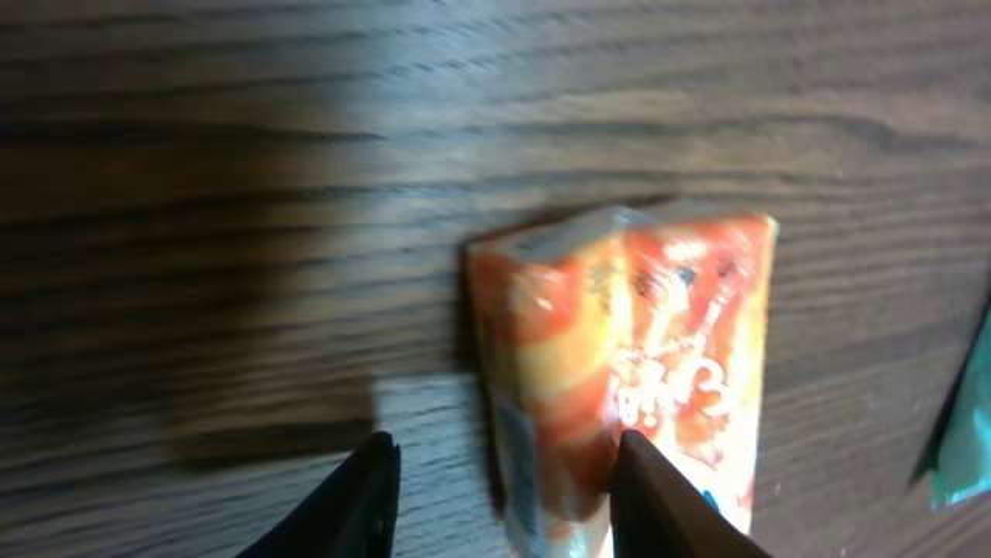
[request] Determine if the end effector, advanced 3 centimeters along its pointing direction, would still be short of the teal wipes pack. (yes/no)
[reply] yes
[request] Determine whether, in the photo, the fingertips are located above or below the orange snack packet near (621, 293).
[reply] below
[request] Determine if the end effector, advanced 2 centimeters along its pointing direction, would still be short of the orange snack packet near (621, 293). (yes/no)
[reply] no
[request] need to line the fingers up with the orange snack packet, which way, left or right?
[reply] right
